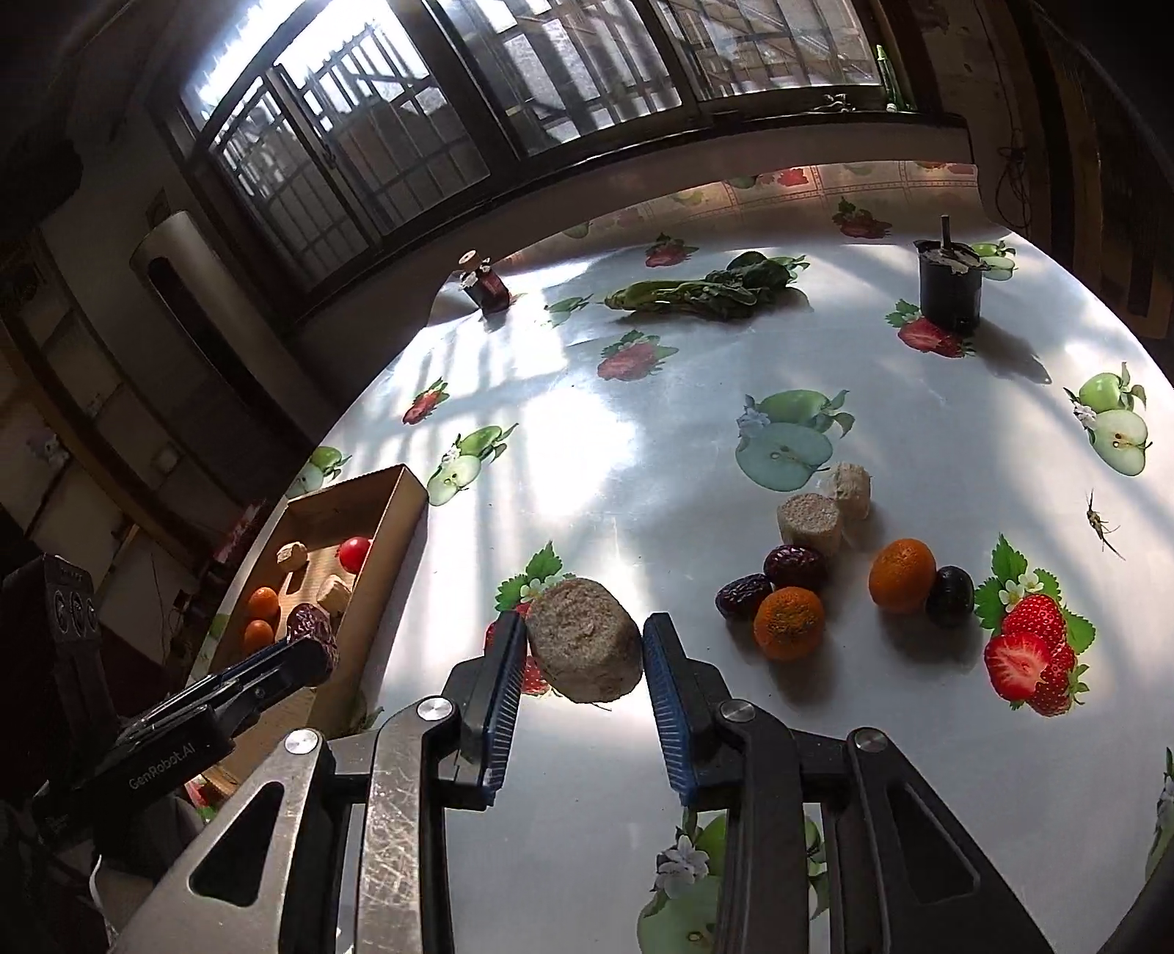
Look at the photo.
After the wrist spins the camera 360 degrees about its viewing axis, where does the box at (344, 511) appear, left or right?
Answer:
Left.
When the orange at (789, 621) is pulled away from the beige round chunk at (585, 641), which side of the orange at (789, 621) goes first, left or right?
Answer:
Right.
If a pan meant to centre the orange at (789, 621) went the wrong way, which edge of the view would the orange at (789, 621) drift toward, left or right?
Answer:
Right.
If the beige round chunk were moved to exactly where the orange at (789, 621) is, would it look smaller in the photo?
Answer:
Yes.
Were both items moved onto the same ray from the camera without changing their distances, which would be the occluder, the orange at (789, 621) or the beige round chunk?
Answer:
The beige round chunk.
